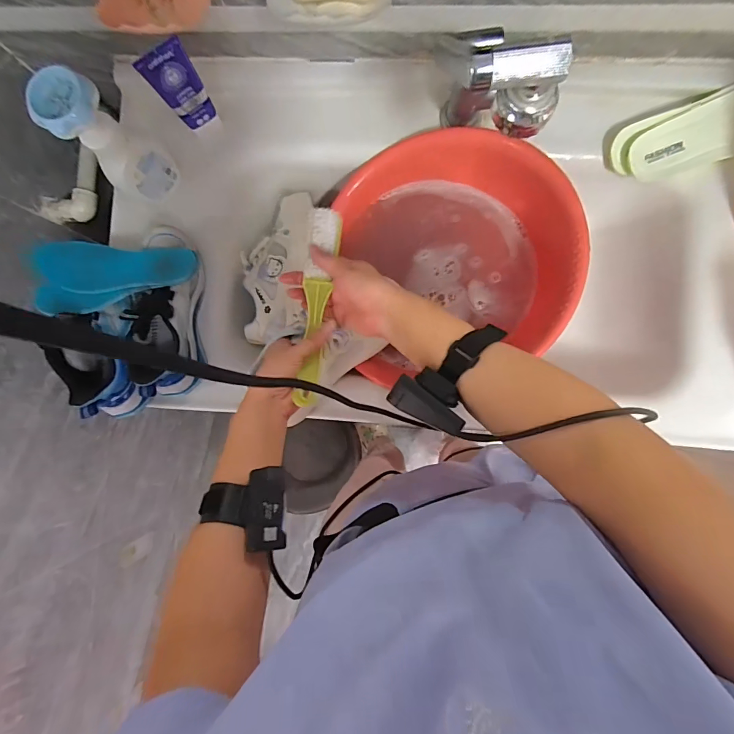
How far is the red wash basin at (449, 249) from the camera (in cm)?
55.8
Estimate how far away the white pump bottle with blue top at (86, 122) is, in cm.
50.5
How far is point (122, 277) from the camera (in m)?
0.502
